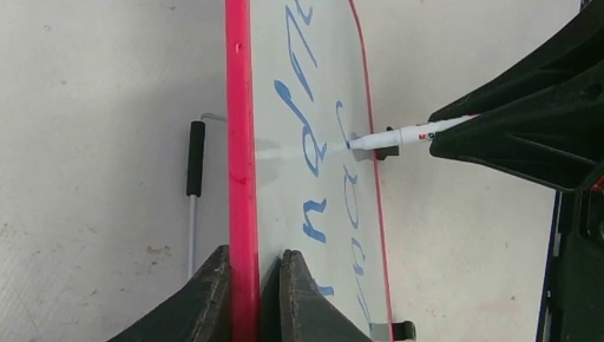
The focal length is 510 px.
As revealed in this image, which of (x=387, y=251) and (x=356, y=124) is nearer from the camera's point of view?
(x=356, y=124)

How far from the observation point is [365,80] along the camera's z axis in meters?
0.443

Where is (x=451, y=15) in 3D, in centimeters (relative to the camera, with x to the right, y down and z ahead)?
(15.5, -16.2, 55.2)

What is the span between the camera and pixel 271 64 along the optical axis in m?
0.164

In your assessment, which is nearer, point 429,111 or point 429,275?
point 429,275

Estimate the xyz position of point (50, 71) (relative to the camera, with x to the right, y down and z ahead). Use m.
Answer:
(-0.161, -0.064, 0.321)

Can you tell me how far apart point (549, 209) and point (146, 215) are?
41.8cm

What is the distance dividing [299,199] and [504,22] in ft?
1.689

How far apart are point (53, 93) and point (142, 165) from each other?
7.1cm

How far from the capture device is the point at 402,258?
16.53 inches

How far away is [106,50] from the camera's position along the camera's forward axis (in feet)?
1.134

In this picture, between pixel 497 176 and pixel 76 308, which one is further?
pixel 497 176

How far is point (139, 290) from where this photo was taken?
308 mm

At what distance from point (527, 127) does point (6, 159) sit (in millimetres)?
289

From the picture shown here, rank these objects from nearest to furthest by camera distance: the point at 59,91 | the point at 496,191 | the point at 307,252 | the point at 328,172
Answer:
the point at 307,252
the point at 328,172
the point at 59,91
the point at 496,191

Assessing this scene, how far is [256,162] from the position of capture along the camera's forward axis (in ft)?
0.435

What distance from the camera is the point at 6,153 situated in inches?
11.56

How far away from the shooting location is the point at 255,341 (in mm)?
111

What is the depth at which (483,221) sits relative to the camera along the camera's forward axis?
48.3 cm

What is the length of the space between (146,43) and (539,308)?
422 mm

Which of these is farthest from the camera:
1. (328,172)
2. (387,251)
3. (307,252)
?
(387,251)

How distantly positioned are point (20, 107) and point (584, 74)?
308 millimetres

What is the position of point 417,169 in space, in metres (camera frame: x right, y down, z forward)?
(0.101, -0.001, 0.459)
